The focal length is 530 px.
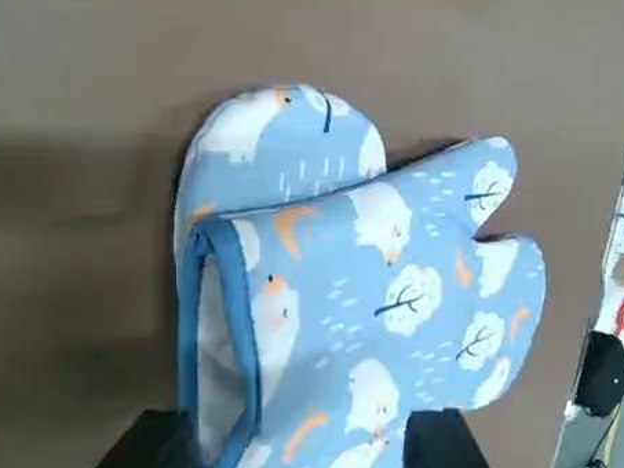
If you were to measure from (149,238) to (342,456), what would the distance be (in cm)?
16.3

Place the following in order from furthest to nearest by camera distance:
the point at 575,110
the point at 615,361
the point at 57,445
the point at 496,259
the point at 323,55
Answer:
the point at 615,361, the point at 575,110, the point at 496,259, the point at 323,55, the point at 57,445

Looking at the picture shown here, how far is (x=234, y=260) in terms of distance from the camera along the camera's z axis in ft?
0.628

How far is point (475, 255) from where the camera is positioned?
30.0 cm

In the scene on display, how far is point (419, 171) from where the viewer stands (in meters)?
0.259

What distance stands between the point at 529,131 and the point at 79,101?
10.70 inches

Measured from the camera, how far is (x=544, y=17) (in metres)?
0.331

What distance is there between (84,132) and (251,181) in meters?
0.065

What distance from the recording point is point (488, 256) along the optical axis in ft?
1.016

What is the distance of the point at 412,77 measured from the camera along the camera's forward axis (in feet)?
0.935

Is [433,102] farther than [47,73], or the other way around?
[433,102]

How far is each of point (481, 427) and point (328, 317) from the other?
236 millimetres

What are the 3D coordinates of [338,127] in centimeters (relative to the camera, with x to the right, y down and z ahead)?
(1.2, -4.8, 24.1)

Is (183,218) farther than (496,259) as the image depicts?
No

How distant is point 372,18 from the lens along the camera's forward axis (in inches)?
10.39

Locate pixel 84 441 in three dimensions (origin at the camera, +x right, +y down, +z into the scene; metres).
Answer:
(-0.098, 0.090, 0.231)

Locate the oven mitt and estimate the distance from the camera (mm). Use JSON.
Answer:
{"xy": [349, 313], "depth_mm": 233}

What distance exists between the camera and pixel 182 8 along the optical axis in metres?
0.215
